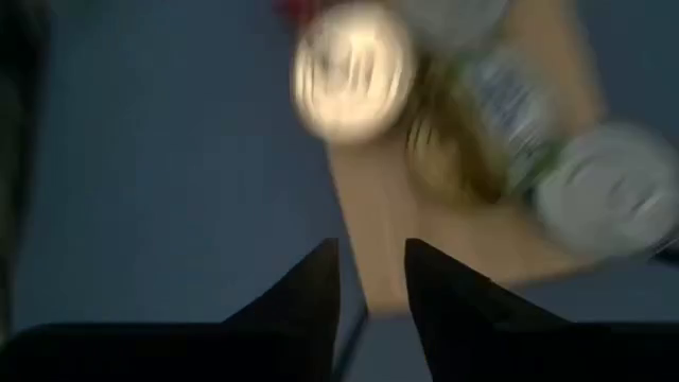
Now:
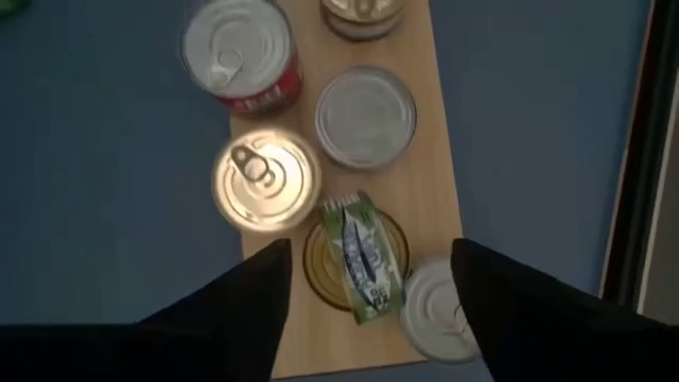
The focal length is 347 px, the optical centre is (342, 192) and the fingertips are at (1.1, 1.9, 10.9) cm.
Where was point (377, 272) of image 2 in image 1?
[530, 101]
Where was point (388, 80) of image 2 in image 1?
out of view
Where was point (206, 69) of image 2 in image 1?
out of view
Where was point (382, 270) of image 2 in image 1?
[533, 101]
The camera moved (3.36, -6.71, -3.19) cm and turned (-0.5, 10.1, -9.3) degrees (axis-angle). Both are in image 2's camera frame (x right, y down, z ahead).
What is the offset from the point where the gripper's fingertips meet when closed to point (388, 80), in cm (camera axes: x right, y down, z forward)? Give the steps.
Match in image 1: out of view, so can't triangulate
Depth by eye ≈ 27.0 cm
Right of the camera = (x - centre x) × depth / focal length = (388 - 342) × 27.0 / 347 = 3.6 cm
Down from the camera = (y - centre y) × depth / focal length = (80 - 192) × 27.0 / 347 = -8.7 cm
Offset = (right, down, depth) - fingertips = (3.6, -8.7, 27.0) - (1.1, 1.9, 10.9) = (2.5, -10.6, 16.1) cm
Between the fingers? no
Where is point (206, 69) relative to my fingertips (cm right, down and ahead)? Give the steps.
Match in image 1: out of view, so can't triangulate
Depth by eye ≈ 25.7 cm
Right of the camera ≈ -10.2 cm
Down from the camera ≈ -9.2 cm
Offset = (right, down, depth) - fingertips = (-10.2, -9.2, 25.7) - (1.1, 1.9, 10.9) = (-11.3, -11.1, 14.8) cm
Between the fingers? no
